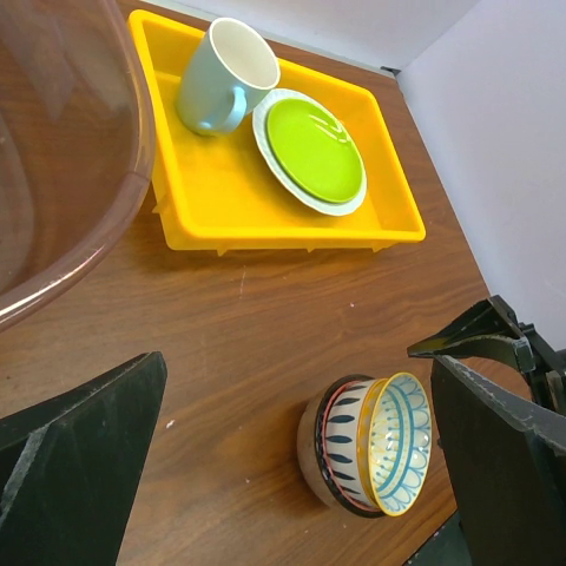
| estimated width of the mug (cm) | 7.9 |
